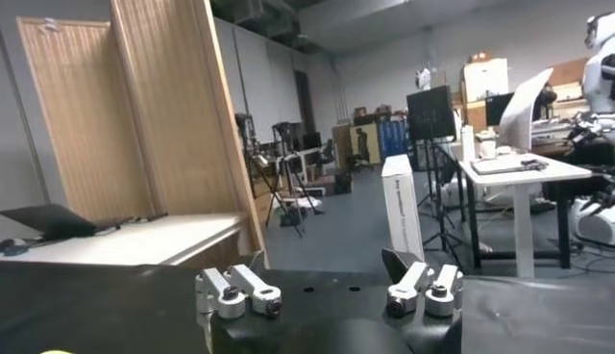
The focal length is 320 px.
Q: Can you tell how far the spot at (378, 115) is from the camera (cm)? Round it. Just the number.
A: 766
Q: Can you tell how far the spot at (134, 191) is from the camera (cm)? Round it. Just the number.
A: 232
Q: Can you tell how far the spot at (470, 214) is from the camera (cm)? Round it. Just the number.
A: 214
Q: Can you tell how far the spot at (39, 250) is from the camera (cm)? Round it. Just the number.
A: 138
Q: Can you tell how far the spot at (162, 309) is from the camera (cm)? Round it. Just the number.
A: 65
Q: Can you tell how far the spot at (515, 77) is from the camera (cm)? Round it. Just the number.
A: 683
